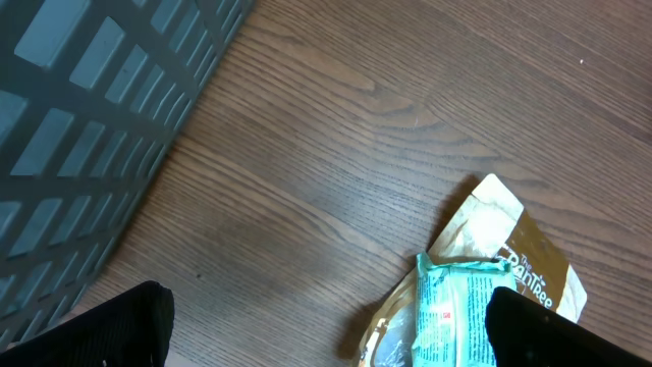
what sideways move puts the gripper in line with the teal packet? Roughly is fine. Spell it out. ten centimetres right
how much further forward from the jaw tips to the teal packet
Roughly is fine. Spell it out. twelve centimetres
